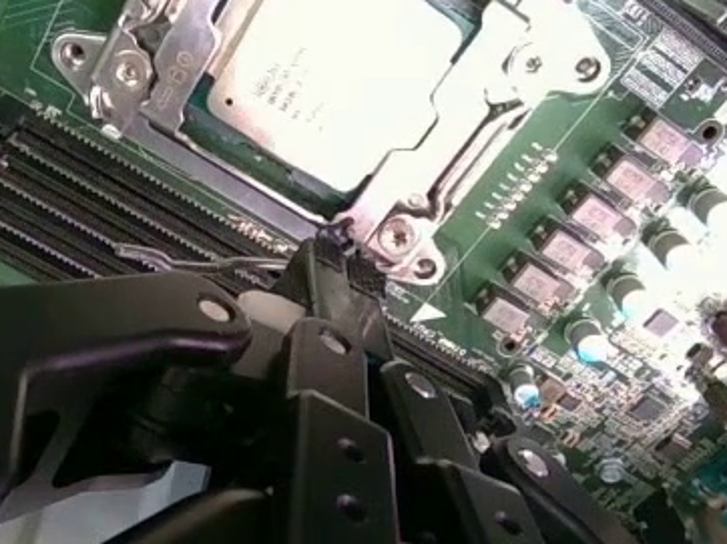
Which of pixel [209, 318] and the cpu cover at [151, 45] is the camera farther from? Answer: The cpu cover at [151, 45].
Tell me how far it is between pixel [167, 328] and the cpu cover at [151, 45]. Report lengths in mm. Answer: 84 mm.
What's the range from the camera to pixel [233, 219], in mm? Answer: 187 mm.
